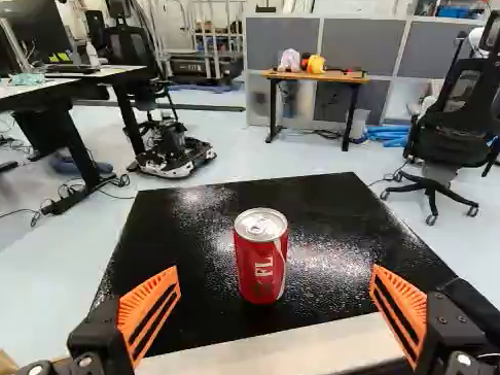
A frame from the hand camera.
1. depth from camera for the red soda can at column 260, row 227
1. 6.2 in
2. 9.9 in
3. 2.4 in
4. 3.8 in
2
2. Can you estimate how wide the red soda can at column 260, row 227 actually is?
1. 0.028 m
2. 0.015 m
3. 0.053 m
3
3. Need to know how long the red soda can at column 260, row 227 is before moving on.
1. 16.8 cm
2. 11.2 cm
2
